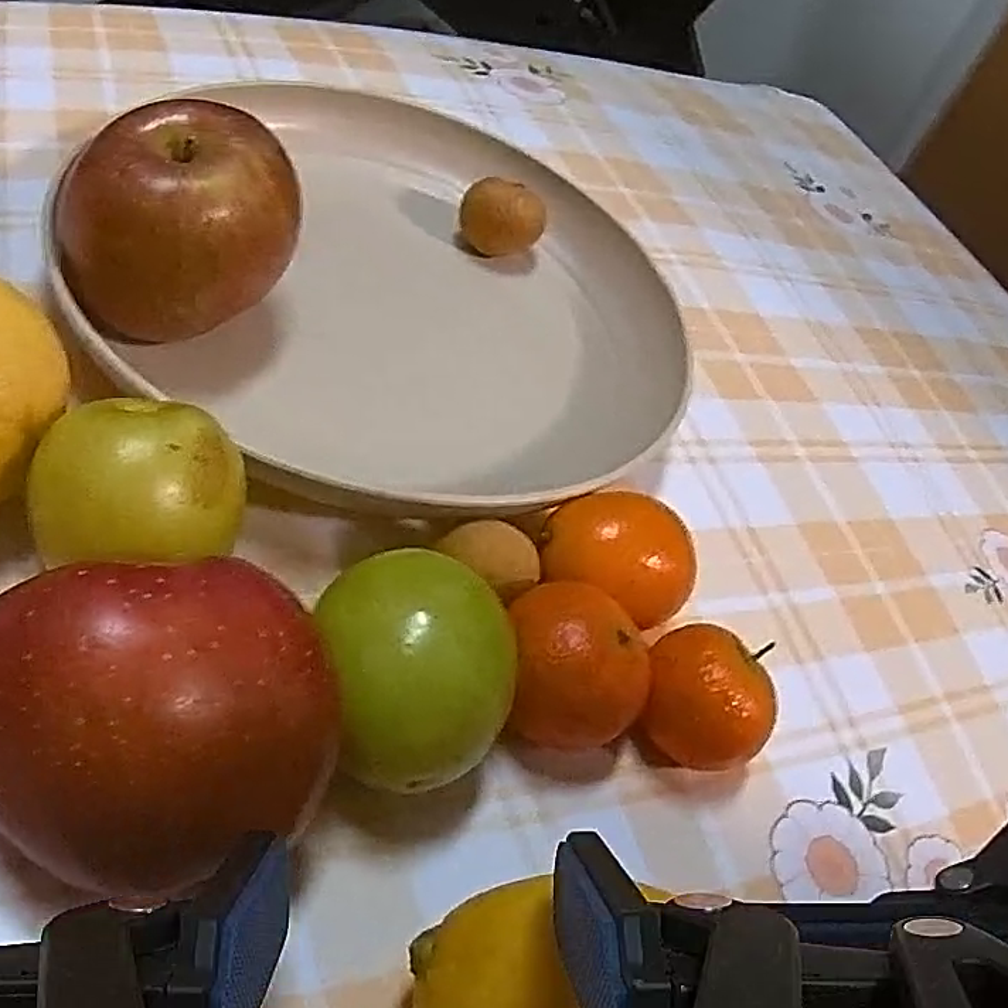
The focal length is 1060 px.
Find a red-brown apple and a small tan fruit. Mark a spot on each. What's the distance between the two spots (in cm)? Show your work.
Red-brown apple: pixel (176, 215), depth ≈ 23.7 cm
Small tan fruit: pixel (503, 215), depth ≈ 33.6 cm
Gap across the image ≈ 9.4 cm
Depth gap = 33.6 - 23.7 = 9.9 cm
Straight-line distance = √(gap across the image² + depth gap²) = √(9.4² + 9.9²) = 13.7 cm
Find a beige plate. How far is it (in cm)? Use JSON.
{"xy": [551, 384], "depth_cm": 32.1}
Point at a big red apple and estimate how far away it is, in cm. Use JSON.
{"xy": [139, 725], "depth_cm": 16.0}
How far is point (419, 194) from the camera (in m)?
0.361
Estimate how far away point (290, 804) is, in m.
0.179
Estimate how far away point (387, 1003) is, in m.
0.200
